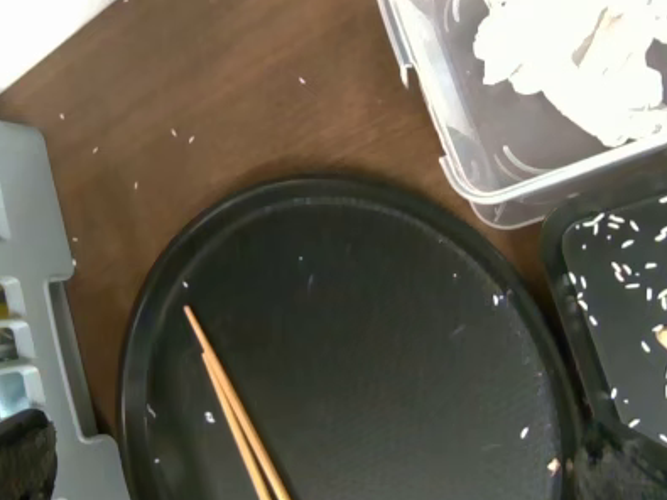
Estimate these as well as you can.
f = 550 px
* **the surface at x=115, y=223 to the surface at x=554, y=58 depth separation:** 185 millimeters
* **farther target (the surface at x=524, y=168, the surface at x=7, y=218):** the surface at x=7, y=218
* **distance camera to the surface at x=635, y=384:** 312 millimeters
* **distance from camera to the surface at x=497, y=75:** 332 millimeters
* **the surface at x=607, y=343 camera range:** 318 millimeters
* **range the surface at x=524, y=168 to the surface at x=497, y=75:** 58 millimeters
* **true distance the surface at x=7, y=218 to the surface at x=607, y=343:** 486 millimeters
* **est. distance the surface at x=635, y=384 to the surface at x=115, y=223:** 425 millimeters
